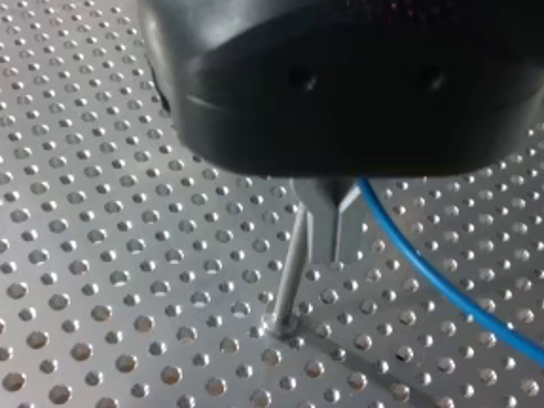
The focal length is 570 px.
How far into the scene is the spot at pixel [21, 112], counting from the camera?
34.2 cm
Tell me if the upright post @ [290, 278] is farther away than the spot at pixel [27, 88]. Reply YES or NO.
NO
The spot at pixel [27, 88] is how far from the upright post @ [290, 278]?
21.9 cm
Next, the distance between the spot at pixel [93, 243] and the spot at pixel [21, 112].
10.6 cm
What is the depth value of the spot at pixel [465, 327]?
28.2 cm
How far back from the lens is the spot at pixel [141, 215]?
30.5 cm
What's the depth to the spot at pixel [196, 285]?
28.0 cm
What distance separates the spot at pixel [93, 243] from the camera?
29.0 cm
